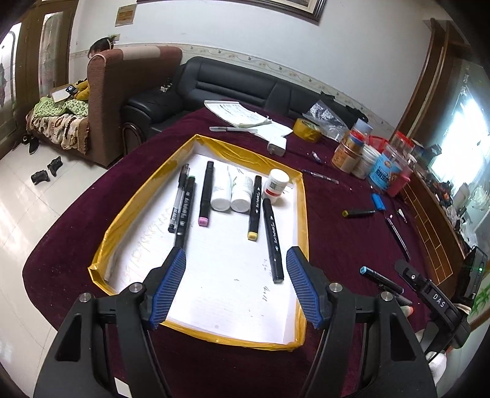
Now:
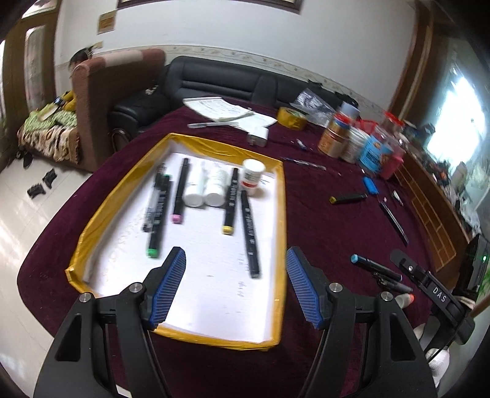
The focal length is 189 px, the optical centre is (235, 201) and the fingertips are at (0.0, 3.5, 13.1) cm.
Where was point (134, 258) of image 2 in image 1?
[159, 258]
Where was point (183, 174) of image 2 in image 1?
[208, 177]
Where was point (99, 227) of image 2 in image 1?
[123, 225]
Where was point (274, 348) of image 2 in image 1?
[297, 349]
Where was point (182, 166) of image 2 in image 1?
[207, 169]
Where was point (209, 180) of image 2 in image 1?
[236, 185]
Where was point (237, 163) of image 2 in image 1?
[260, 172]
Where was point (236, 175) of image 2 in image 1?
[259, 183]
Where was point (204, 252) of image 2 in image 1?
[230, 256]
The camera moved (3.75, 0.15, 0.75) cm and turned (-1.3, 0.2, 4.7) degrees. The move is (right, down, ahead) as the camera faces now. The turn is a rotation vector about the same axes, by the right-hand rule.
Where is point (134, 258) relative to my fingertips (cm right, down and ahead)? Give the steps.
In image 1: (159, 258)
Lens distortion: too large to triangulate
Depth ≈ 19.7 cm
Right of the camera ≈ -12.2 cm
Down from the camera ≈ 6.9 cm
From the fingertips = (right, down, depth) - fingertips = (-12.2, 6.9, 19.7) - (0.0, 3.5, 13.1) = (-12.2, 3.4, 6.6) cm
Between the fingers? no
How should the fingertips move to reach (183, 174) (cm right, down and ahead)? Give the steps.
In image 1: (208, 177)
Lens distortion: too large to triangulate
Depth ≈ 30.5 cm
Right of the camera ≈ -8.7 cm
Down from the camera ≈ -4.6 cm
From the fingertips = (right, down, depth) - fingertips = (-8.7, -4.6, 30.5) - (0.0, 3.5, 13.1) = (-8.7, -8.1, 17.4) cm
Between the fingers? no
